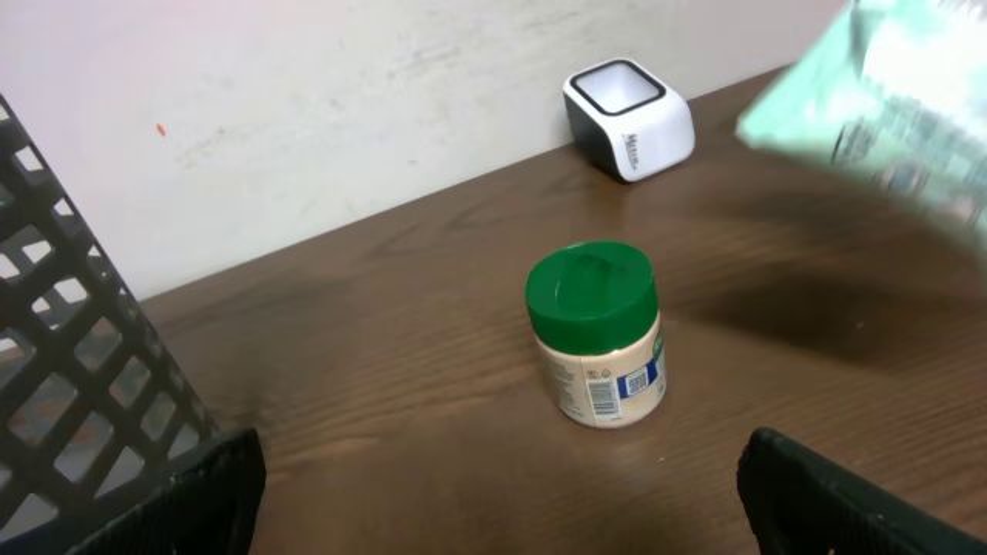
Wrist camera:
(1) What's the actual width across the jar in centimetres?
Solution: I'd say 6.1 cm.
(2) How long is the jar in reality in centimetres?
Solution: It measures roughly 10.0 cm.
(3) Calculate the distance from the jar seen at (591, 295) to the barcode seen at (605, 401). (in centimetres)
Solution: I get 6.0 cm.
